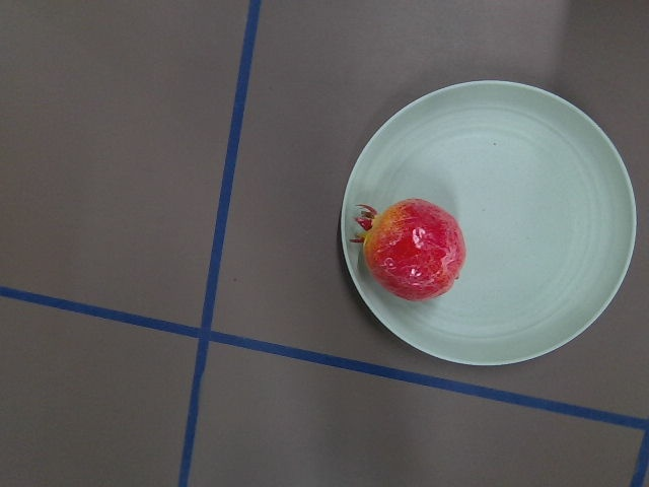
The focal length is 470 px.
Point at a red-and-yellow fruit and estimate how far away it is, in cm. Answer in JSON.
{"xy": [413, 240], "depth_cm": 34.1}
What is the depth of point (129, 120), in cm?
42.9
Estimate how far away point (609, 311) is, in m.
0.402
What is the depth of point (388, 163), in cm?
39.7
